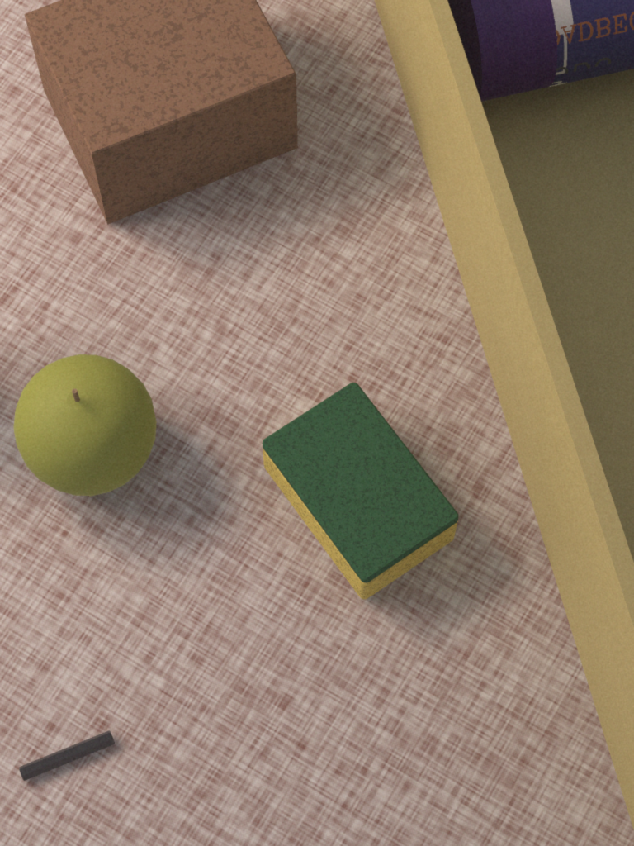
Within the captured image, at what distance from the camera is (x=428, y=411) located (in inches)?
35.30

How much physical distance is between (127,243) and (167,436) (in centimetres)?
11.1

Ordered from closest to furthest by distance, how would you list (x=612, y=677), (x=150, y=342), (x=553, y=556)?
1. (x=612, y=677)
2. (x=553, y=556)
3. (x=150, y=342)

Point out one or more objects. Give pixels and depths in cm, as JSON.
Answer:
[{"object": "box", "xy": [163, 93], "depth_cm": 88.3}]

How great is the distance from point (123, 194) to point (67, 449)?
6.19 inches

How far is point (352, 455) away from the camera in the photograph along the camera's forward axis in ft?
2.794

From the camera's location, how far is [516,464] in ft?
2.906

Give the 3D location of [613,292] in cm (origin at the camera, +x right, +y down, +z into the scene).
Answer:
(15.3, -6.7, 91.8)

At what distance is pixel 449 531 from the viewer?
0.850 m

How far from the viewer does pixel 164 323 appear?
0.915 m

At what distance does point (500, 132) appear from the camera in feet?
3.132

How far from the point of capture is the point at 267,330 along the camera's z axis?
91.4cm

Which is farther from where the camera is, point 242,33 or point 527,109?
point 527,109

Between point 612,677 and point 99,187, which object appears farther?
point 99,187

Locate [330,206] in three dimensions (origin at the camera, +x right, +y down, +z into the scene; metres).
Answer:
(0.007, -0.114, 0.941)

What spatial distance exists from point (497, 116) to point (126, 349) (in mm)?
236

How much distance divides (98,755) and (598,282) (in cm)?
34.7

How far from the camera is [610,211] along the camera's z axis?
936 millimetres
